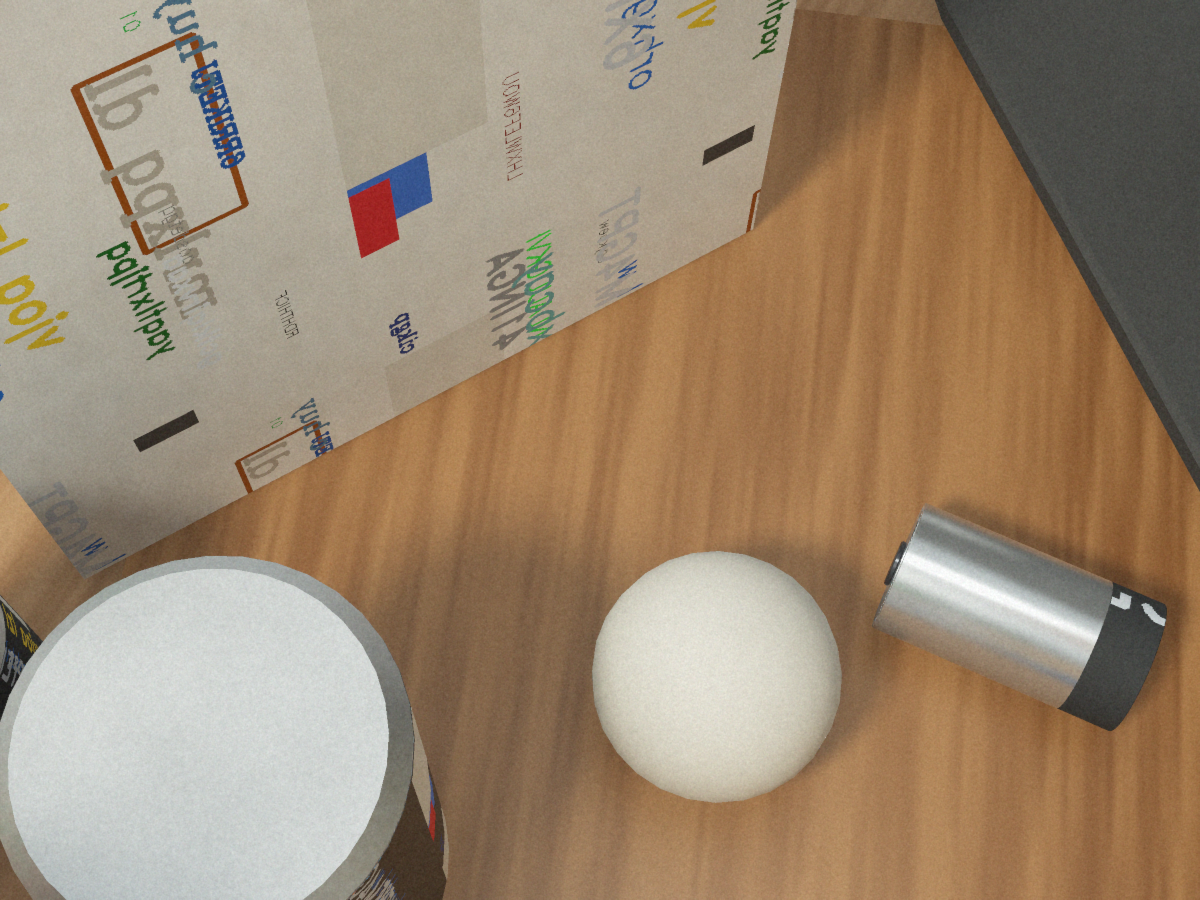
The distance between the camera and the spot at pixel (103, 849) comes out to 29.0 cm.
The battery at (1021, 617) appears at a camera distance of 39.3 cm.
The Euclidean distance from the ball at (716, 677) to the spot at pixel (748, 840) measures 6.1 cm.
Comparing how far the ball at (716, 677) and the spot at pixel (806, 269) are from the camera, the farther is the spot at pixel (806, 269).
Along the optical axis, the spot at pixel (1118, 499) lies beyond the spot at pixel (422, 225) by 6.7 cm.
